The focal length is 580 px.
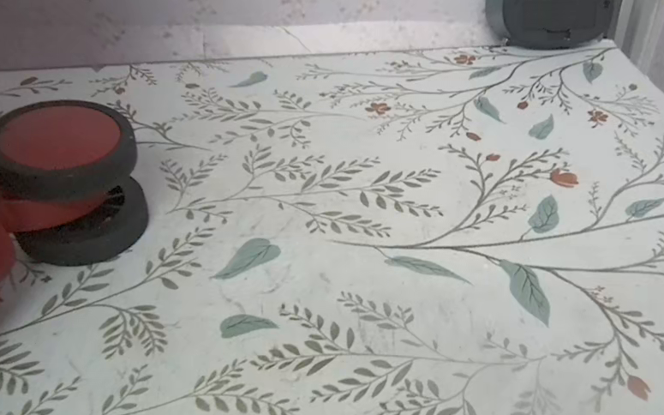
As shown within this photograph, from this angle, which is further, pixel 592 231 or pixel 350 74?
pixel 350 74

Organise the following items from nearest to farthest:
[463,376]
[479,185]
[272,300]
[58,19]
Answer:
[463,376] → [272,300] → [479,185] → [58,19]

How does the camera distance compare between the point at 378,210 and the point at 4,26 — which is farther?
the point at 4,26

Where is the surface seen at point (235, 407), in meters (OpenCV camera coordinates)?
(-0.034, 0.071, 0.222)

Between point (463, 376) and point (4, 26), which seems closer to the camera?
point (463, 376)

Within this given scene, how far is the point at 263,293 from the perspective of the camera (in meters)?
0.27

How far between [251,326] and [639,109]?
28.9cm

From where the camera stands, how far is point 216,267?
0.28 metres

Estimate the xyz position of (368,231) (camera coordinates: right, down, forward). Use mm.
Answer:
(21, 12, 293)

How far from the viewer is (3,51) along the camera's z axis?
48.3 cm

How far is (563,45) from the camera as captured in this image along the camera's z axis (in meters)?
0.43

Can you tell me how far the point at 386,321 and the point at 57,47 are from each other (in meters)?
0.36

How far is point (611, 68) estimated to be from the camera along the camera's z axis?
0.41 m

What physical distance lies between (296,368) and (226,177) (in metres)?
0.13

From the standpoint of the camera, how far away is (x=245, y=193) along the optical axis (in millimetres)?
323

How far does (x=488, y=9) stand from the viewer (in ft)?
1.52

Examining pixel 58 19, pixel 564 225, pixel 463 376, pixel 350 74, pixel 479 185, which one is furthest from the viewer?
pixel 58 19

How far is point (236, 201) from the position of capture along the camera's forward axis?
1.042 ft

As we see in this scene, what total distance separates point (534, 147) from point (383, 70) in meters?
0.13

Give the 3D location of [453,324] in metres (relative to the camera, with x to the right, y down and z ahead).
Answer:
(0.054, 0.048, 0.242)

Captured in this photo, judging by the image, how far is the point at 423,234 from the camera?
0.942ft

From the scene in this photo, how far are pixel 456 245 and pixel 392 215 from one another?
3.9 centimetres

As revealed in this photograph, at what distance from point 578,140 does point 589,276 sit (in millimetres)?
116
